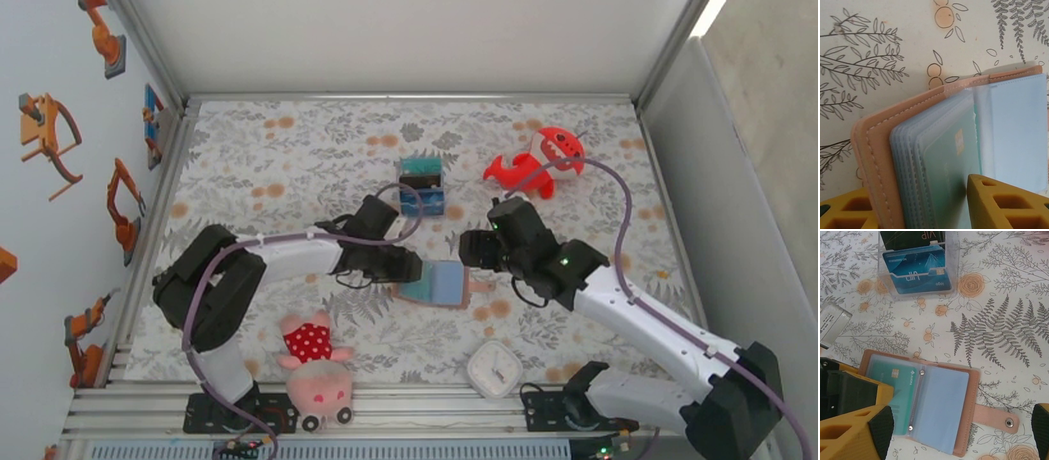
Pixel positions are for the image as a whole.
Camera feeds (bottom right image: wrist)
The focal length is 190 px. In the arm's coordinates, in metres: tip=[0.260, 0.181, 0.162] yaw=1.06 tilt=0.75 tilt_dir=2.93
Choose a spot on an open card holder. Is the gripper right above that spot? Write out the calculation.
Open card holder: at (947, 397)
Going straight down, the gripper lands at: (994, 400)
Error right in the image: about -0.058 m
Error up in the image: about 0.004 m
Image right, in the arm's axes = (cos(yaw), sin(yaw)) = (cos(1.06), sin(1.06)) = (0.489, 0.872)
Image up, in the arm's axes = (-sin(yaw), cos(yaw)) = (-0.872, 0.489)
Move = error right * image right + error up * image up = -0.058 * (0.489, 0.872) + 0.004 * (-0.872, 0.489) = (-0.032, -0.049) m
New position = tip + move = (0.260, 0.181) + (-0.032, -0.049) = (0.228, 0.132) m
Length of the move = sqrt((-0.032)^2 + (-0.049)^2) = 0.059 m
Lined up (within 0.02 m)? 0.059 >= 0.02, so no
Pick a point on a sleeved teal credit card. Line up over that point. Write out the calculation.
Sleeved teal credit card: at (897, 386)
Going straight down, the gripper lands at: (994, 400)
Error right in the image: about -0.125 m
Error up in the image: about 0.019 m
Image right, in the arm's axes = (cos(yaw), sin(yaw)) = (cos(1.06), sin(1.06)) = (0.489, 0.872)
Image up, in the arm's axes = (-sin(yaw), cos(yaw)) = (-0.872, 0.489)
Move = error right * image right + error up * image up = -0.125 * (0.489, 0.872) + 0.019 * (-0.872, 0.489) = (-0.078, -0.100) m
New position = tip + move = (0.260, 0.181) + (-0.078, -0.100) = (0.182, 0.081) m
Length of the move = sqrt((-0.078)^2 + (-0.100)^2) = 0.127 m
Lined up before moving (within 0.02 m)? 0.127 >= 0.02, so no
